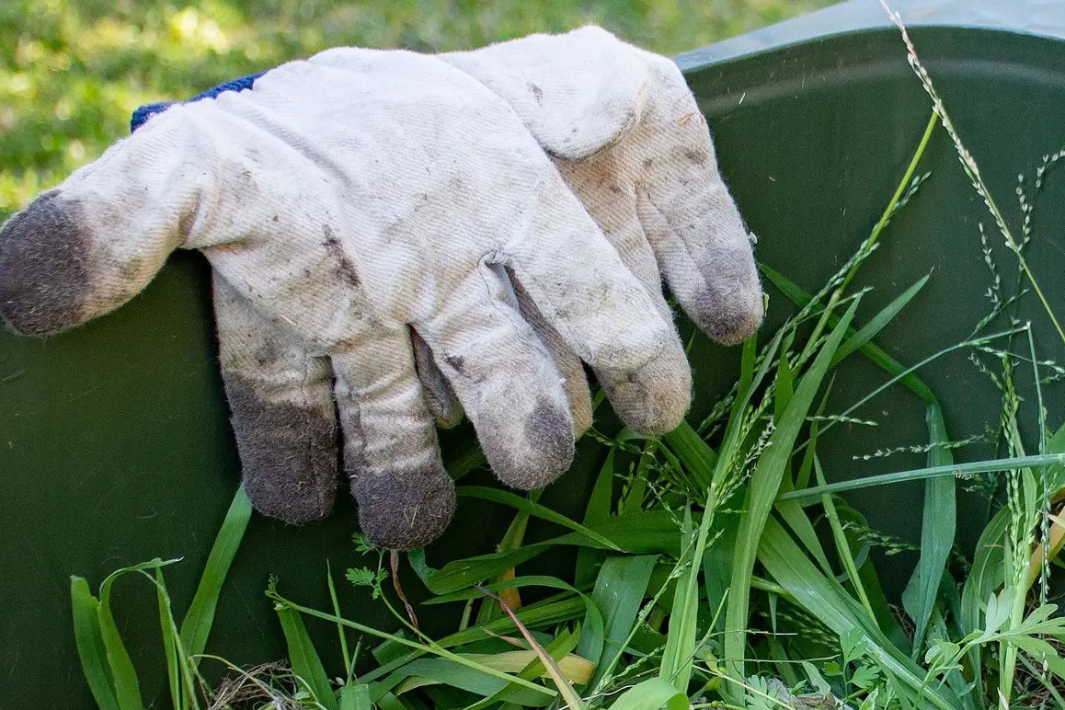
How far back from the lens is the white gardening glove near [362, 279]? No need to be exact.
about 0.67 m
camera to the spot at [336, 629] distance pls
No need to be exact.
about 0.76 m
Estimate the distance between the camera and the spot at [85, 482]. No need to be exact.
about 0.67 m
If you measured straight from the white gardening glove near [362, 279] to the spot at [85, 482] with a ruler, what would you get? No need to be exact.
about 0.09 m
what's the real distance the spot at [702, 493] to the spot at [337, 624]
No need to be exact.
about 0.13 m
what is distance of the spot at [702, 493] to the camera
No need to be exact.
about 0.82 m
